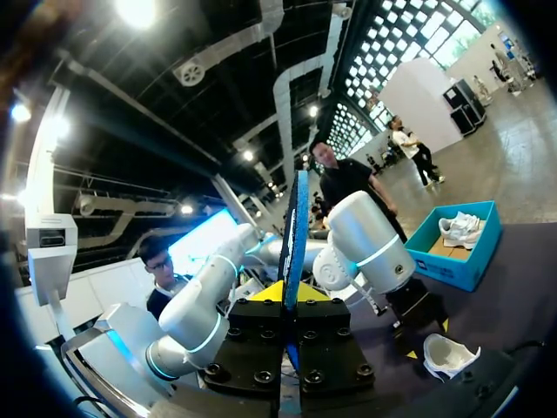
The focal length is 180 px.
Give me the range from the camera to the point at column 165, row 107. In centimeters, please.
318.6 centimeters
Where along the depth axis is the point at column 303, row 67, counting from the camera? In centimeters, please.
443.5 centimeters
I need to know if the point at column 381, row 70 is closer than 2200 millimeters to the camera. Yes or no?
No
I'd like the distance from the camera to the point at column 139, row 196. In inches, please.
179.1 inches
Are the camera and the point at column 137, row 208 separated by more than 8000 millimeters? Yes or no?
No
